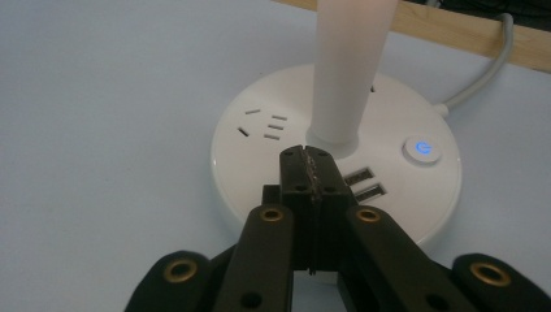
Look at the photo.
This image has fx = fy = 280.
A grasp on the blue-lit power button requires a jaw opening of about 1.6cm.
